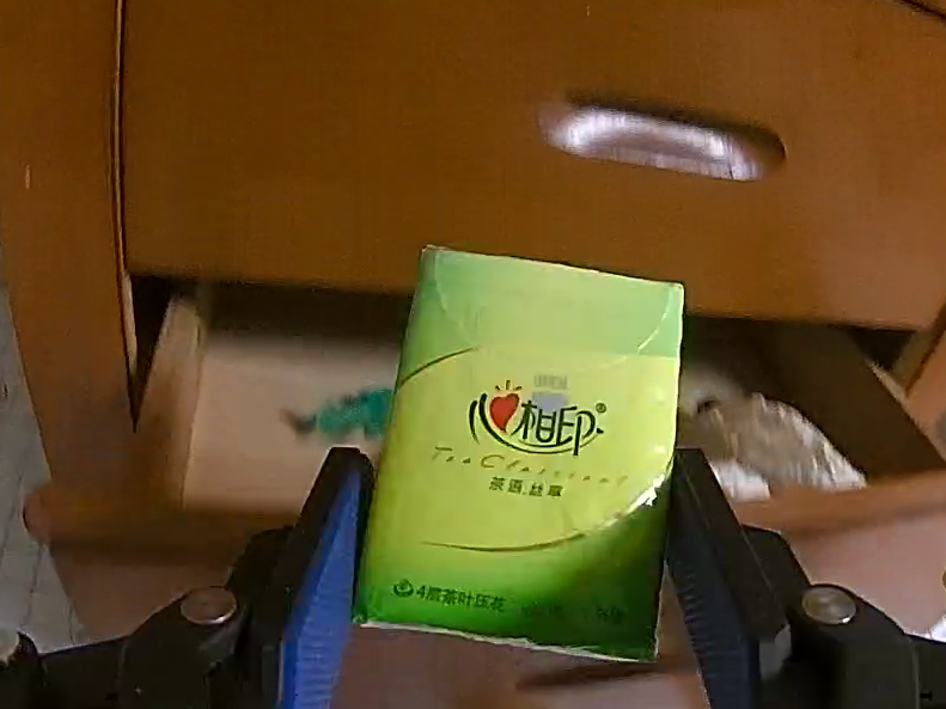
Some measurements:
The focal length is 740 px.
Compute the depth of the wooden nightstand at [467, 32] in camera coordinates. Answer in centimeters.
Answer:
21.8 cm
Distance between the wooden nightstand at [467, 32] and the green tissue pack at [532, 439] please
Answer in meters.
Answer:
0.148 m
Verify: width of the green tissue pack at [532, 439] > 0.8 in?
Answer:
Yep
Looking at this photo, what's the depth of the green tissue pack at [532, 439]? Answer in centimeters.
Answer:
11.0 cm
